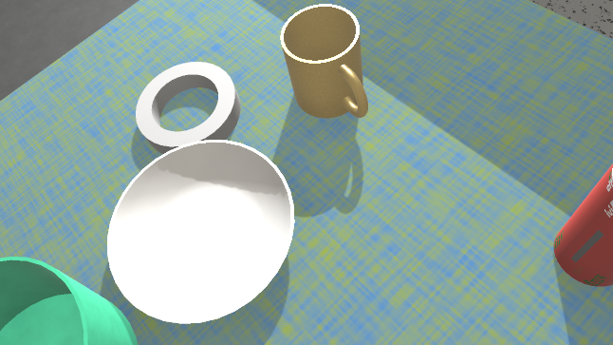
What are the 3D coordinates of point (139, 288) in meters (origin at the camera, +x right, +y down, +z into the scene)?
(-0.149, 0.103, 0.435)

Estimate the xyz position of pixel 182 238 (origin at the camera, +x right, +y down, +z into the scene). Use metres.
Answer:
(-0.120, 0.063, 0.472)

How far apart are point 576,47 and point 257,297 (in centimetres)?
40.2

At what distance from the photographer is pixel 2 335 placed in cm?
44.9

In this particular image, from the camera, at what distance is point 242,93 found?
0.550 metres

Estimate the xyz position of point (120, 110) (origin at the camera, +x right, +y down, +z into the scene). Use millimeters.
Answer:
(-220, -72, 564)

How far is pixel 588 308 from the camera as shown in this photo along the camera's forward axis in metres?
0.404

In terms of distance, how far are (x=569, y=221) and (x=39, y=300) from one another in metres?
0.464

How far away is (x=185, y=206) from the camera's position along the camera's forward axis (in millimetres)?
487

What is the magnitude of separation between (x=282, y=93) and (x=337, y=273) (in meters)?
0.209

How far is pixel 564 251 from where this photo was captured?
0.401 m

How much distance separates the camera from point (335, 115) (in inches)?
20.29

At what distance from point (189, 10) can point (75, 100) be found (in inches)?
7.25

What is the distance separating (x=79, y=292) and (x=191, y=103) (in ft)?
0.836

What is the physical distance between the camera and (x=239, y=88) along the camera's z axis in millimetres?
554

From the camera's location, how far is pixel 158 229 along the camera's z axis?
47.8cm

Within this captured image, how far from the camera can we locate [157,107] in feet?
1.777
